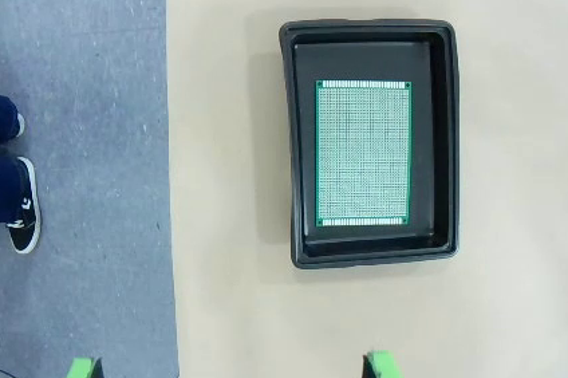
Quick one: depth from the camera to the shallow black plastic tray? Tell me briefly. 0.365 m from the camera.
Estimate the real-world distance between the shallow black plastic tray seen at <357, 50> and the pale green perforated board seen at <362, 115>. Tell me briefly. They're about 0.054 m apart.
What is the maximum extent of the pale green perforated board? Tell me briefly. 0.119 m, roughly.
